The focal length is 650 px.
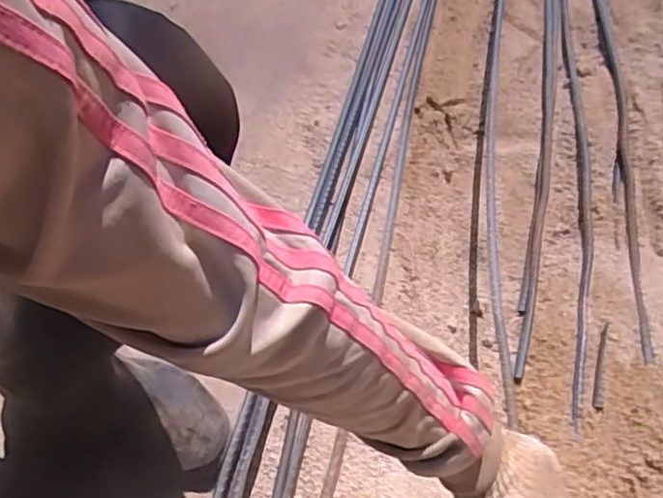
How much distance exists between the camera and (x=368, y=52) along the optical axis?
3.467 ft

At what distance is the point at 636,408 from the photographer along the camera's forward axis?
69.0 centimetres

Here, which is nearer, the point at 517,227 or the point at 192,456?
the point at 192,456

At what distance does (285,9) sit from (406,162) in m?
0.392

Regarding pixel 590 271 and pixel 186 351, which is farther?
pixel 590 271

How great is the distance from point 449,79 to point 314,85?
0.217 meters

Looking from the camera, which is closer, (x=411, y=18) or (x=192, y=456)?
(x=192, y=456)

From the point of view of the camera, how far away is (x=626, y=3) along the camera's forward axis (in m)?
1.134

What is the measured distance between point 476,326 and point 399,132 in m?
0.315

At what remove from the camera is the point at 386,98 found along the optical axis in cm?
98.8

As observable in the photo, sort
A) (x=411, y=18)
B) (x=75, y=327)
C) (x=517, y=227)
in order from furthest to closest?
(x=411, y=18) → (x=517, y=227) → (x=75, y=327)

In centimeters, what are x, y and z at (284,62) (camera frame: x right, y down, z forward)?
(-7.8, -30.7, 107.0)

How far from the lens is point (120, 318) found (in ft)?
0.999

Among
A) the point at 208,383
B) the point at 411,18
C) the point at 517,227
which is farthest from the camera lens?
the point at 411,18

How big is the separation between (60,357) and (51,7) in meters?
0.481

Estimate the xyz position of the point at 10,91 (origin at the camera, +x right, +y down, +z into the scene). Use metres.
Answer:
(-0.103, -0.050, 0.212)

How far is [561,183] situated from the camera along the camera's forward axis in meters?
0.954

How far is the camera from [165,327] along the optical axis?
1.013ft

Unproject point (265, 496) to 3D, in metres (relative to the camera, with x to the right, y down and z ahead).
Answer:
(-0.067, 0.254, 0.667)

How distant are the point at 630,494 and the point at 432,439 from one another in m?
0.308

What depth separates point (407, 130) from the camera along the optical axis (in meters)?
0.959

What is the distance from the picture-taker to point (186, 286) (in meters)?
0.293

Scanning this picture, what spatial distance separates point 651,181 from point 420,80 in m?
0.377
